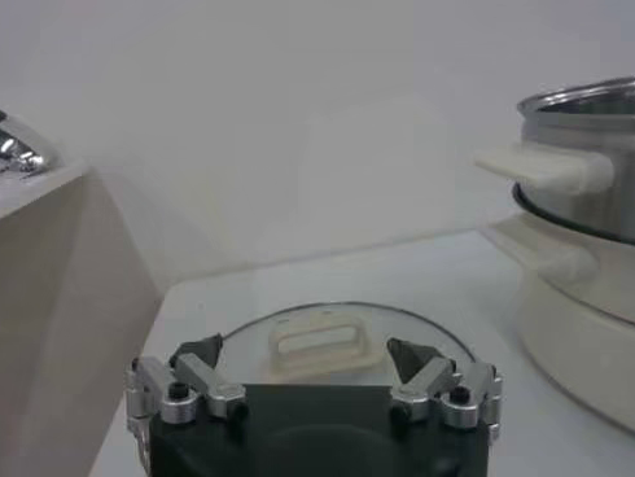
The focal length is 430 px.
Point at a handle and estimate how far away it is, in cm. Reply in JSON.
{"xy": [566, 171], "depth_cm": 25.3}
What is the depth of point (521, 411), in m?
0.33
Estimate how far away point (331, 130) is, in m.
0.60
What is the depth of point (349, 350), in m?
0.38
